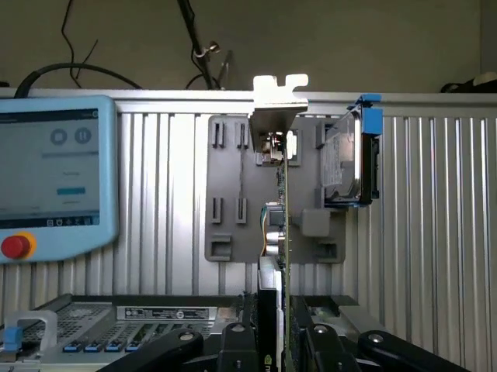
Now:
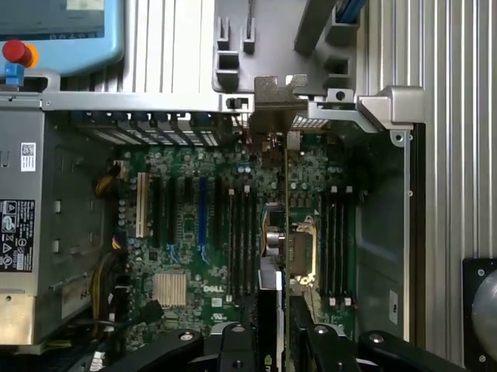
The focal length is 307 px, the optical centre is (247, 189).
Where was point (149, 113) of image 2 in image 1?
hidden
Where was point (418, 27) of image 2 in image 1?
[405, 193]
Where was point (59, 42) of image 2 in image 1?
[56, 229]
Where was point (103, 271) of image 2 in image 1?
out of view
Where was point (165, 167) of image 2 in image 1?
hidden
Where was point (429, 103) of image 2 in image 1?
[416, 268]
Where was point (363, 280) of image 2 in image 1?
out of view
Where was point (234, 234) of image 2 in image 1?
out of view
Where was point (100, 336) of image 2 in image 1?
out of view
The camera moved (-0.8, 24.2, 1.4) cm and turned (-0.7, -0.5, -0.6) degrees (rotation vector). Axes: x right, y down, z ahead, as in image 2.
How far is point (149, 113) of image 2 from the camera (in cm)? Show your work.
In image 1: hidden, so can't triangulate
Depth ≈ 30.4 cm
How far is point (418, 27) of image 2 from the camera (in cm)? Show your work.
In image 1: (405, 193)
Lens distortion: small
Corrected for the turn = (405, 193) rotated by (0.7, 0.5, 0.6) degrees = (408, 191)
Disparity in y = 191 - 27 = 164 px
Pixels from centre = 191 - 189 = 2 px
Depth = (focal length · move down - pixels from centre · move ahead) / disparity = (307 · 24.2 - 2 · 1.4) / 164 = (7429.4 - 2.8) / 164 = 7426.6 / 164 = 45.3 cm
